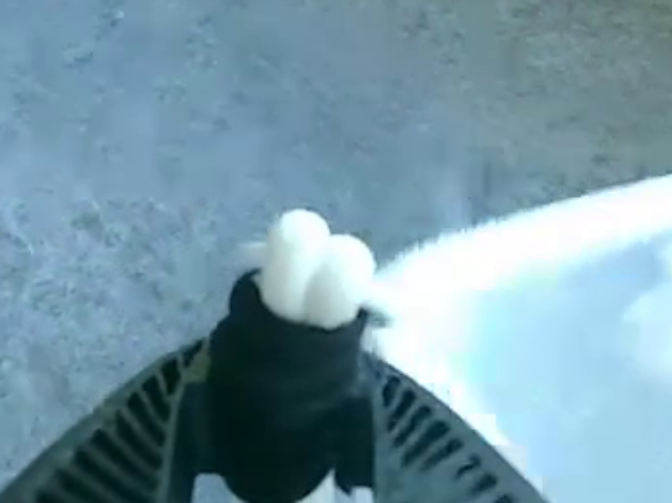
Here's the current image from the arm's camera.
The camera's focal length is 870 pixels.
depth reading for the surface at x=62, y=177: 12 in
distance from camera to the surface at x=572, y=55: 16 in
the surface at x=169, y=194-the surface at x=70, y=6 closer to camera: The surface at x=169, y=194
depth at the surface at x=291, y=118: 14 in
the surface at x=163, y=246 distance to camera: 11 in
